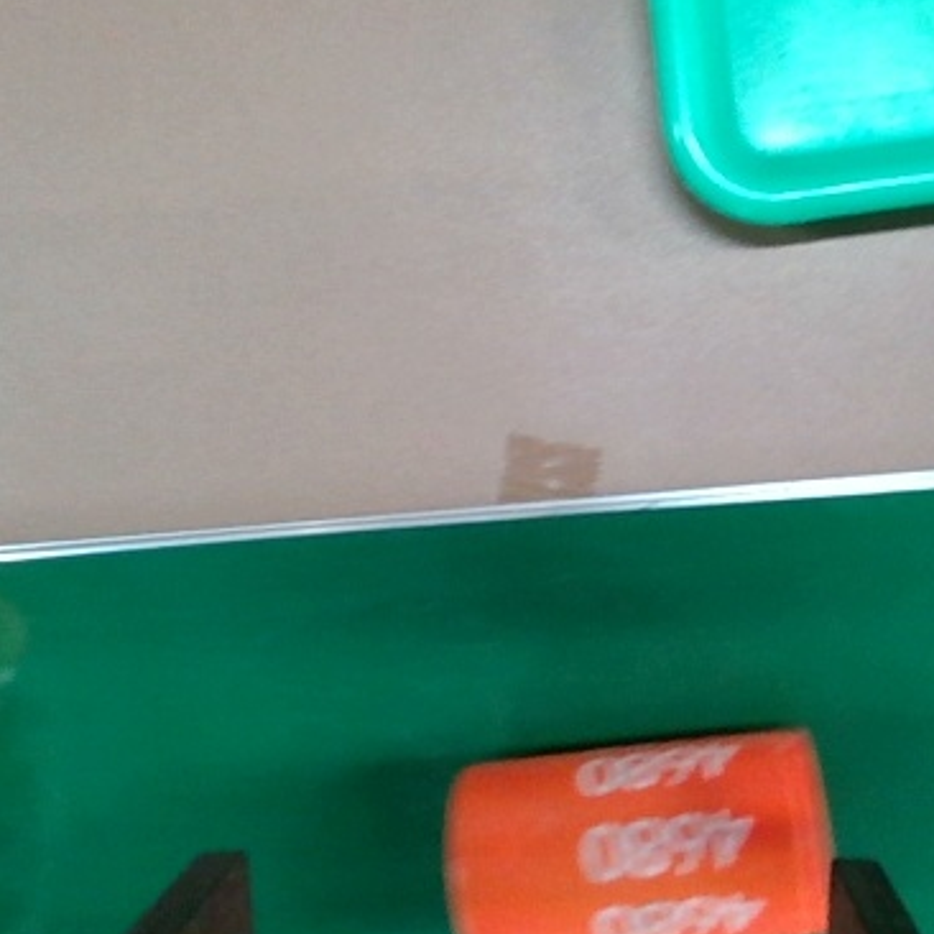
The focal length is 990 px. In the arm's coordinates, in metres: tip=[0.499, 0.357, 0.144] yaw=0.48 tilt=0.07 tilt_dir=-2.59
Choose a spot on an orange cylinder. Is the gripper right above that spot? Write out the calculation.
Orange cylinder: pixel (639, 851)
Going straight down, the gripper lands at: (577, 772)
Offset right in the picture: about 0.014 m
Offset up in the picture: about -0.012 m
Picture right, in the arm's axes = (cos(yaw), sin(yaw)) = (cos(0.48), sin(0.48)) = (0.887, 0.462)
Picture up, in the arm's axes = (-sin(yaw), cos(yaw)) = (-0.462, 0.887)
Move = offset right * picture right + offset up * picture up = 0.014 * (0.887, 0.462) + (-0.012) * (-0.462, 0.887) = (0.018, -0.004) m
Goal = tip + move = (0.499, 0.357) + (0.018, -0.004) = (0.517, 0.353) m
Distance to move = sqrt(0.018^2 + (-0.004)^2) = 0.018 m
Lined up (within 0.02 m)? 0.018 < 0.02, so yes
